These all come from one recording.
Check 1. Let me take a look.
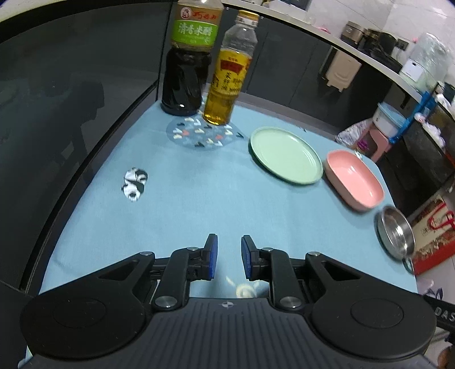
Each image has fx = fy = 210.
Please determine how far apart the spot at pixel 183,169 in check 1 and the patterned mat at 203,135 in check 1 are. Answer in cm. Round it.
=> 9 cm
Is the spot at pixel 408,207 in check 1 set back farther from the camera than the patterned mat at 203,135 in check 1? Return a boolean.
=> True
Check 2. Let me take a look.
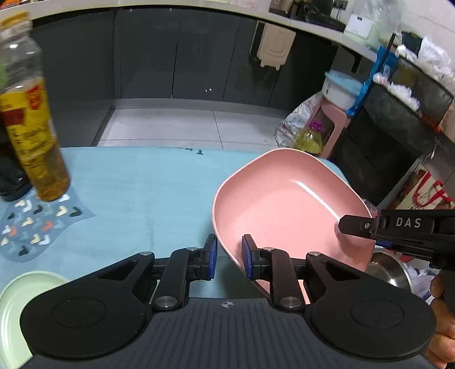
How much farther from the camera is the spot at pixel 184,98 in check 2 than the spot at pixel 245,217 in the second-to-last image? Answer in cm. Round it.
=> 100 cm
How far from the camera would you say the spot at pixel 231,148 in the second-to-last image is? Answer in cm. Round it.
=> 35 cm
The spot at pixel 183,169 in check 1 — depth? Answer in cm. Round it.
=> 29 cm
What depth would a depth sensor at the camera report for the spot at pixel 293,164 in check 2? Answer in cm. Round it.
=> 21 cm
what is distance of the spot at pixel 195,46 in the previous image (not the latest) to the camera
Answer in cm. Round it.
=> 27 cm
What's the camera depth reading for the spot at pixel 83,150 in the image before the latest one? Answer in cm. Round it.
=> 35 cm
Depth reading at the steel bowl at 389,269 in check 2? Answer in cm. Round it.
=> 21 cm
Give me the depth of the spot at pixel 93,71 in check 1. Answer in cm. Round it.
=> 29 cm
